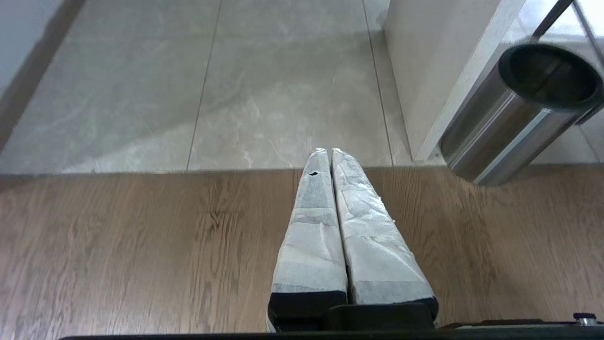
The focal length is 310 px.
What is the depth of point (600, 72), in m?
1.080
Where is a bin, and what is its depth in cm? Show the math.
Position in the image: (540, 89)
Edge pixels: (486, 77), (546, 146)
Size in pixels = √((546 − 486)² + (146 − 77)²) = 91 px
Real size ≈ 21.1 cm
Depth = focal length × real size ÷ size in pixels = 310 × 21.1 ÷ 91 = 71.9 cm
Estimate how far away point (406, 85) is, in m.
0.953
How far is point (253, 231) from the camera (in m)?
0.818
